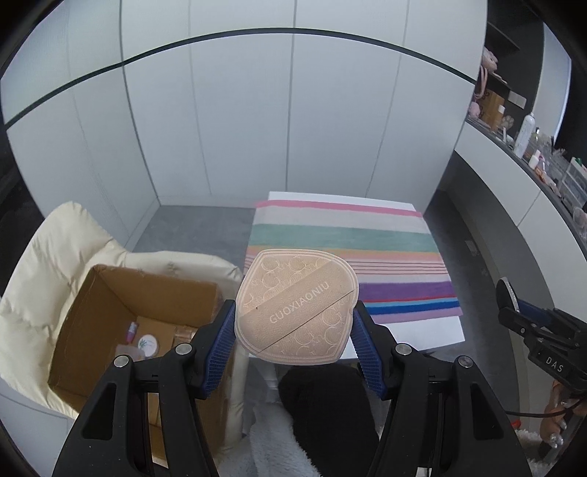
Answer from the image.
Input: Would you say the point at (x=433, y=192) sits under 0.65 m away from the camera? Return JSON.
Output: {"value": false}
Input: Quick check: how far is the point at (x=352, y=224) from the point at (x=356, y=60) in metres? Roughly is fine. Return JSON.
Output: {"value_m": 0.73}
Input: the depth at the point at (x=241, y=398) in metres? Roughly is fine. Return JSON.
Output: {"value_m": 0.43}
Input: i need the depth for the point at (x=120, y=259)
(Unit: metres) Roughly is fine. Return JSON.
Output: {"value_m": 0.47}
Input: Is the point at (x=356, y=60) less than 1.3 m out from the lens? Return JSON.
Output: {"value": true}
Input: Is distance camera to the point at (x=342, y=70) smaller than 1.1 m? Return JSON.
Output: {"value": true}
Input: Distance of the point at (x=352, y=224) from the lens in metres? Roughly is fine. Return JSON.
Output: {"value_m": 0.68}
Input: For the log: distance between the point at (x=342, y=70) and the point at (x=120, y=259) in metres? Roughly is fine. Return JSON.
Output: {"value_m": 1.07}
